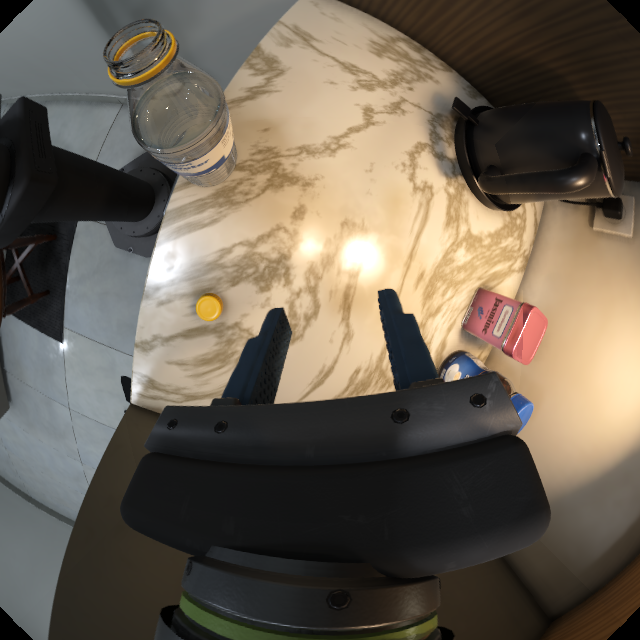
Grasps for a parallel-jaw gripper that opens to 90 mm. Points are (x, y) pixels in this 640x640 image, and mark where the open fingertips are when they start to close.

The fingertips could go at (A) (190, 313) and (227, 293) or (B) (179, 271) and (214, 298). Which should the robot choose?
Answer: A

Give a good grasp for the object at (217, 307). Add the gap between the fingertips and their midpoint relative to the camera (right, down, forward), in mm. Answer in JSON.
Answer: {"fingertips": [[191, 294], [228, 317]], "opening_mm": 52, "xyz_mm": [-127, -17, 280]}

